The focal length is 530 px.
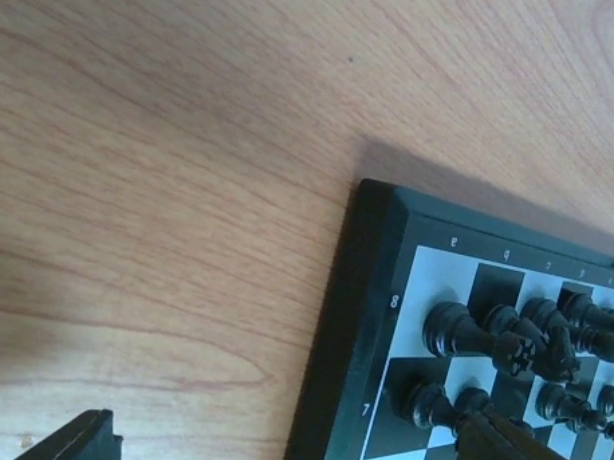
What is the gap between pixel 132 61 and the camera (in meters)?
0.104

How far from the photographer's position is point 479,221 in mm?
163

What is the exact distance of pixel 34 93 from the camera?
0.307 feet

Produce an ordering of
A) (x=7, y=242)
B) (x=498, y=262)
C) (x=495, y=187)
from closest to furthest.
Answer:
(x=7, y=242)
(x=498, y=262)
(x=495, y=187)

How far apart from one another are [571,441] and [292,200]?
0.671 ft

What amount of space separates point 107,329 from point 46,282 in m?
0.017

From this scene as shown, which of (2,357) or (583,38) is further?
(583,38)

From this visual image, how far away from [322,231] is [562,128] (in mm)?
131

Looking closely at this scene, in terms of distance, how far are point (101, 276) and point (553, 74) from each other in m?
0.183

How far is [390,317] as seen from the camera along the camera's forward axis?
14.5 cm

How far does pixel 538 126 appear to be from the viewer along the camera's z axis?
0.680 feet

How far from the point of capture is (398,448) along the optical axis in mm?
160

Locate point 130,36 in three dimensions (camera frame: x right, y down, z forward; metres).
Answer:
(-0.035, -0.038, 0.103)

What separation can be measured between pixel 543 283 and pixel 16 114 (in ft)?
0.594

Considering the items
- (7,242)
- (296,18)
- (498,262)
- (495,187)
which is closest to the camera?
(7,242)

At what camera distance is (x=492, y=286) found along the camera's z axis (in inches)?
6.92

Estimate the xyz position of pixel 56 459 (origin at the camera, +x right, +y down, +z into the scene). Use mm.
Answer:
(-36, 33, 72)

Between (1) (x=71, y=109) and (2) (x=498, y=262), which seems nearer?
(1) (x=71, y=109)

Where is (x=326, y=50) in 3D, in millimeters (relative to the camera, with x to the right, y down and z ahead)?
(5, -45, 135)

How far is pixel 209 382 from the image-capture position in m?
0.130

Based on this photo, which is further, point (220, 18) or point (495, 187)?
point (495, 187)

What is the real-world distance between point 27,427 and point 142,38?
0.082m

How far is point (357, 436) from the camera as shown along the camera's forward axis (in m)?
0.146
